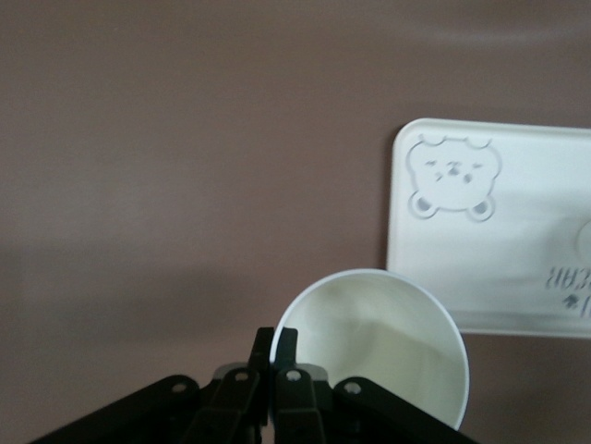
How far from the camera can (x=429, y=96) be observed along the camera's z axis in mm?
385

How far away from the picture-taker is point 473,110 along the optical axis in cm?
38.6

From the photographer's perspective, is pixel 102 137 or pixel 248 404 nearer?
pixel 248 404

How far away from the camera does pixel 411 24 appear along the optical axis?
384mm

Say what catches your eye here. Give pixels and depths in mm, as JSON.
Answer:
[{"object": "tray", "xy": [517, 278], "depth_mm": 385}]

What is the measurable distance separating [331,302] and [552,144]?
34.1 centimetres

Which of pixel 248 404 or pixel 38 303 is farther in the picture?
pixel 38 303

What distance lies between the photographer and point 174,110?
1.235 feet

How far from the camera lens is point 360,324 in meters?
0.20

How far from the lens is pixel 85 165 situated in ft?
1.23

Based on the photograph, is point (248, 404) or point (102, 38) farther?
point (102, 38)

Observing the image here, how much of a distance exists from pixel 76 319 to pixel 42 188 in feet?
0.47

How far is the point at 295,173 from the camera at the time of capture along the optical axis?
1.248 feet

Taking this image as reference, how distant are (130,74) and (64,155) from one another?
4.35 inches

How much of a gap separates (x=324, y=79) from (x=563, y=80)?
263 millimetres

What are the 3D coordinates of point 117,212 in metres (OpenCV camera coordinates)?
(-0.190, -0.014, 0.375)

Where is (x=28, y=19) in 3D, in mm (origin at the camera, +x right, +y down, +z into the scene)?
(-282, -215, 372)

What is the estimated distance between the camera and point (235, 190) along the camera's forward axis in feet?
1.24
